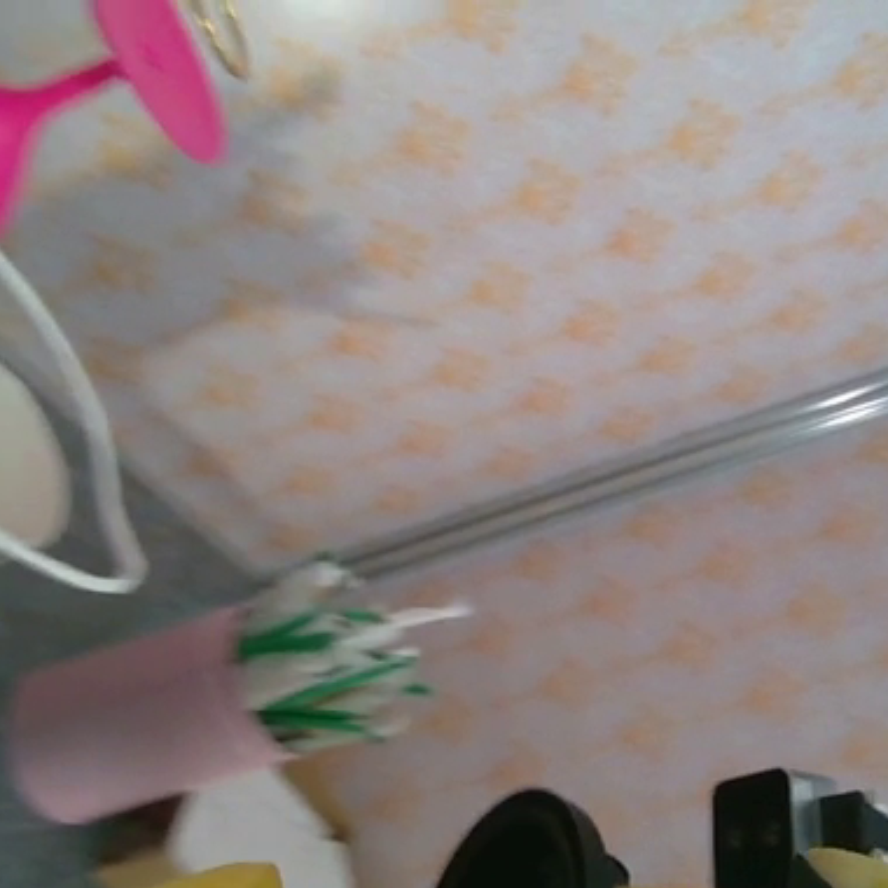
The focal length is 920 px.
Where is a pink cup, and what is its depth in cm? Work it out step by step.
Position in the image: (139, 723)
Edges: (111, 648), (160, 797)
Size in pixels = √((160 - 111)² + (797 - 648)²) = 157 px
Actual size ≈ 9.7 cm
Distance = focal length × actual size / size in pixels = 920 × 9.7 / 157 = 56.8 cm
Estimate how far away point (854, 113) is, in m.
0.678
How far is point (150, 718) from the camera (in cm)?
53.9
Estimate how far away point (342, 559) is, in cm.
100.6
